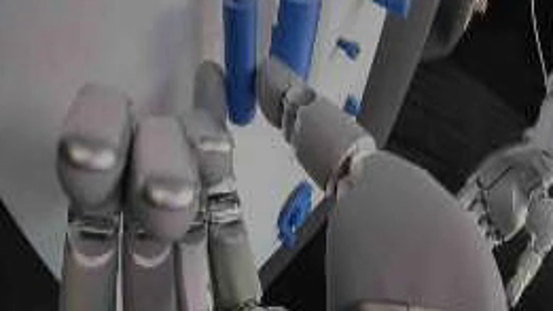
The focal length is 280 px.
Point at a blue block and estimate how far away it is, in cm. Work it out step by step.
Pixel: (295, 28)
Opposite edges: (274, 27), (316, 35)
Span in pixels = √((316 − 274)² + (35 − 27)²) = 43 px
Actual span ≈ 2.4 cm
Depth = focal length × actual span ÷ span in pixels = 280 × 2.4 ÷ 43 = 15.6 cm
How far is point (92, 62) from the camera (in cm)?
10.1
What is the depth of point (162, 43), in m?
0.123
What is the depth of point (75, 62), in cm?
9.6
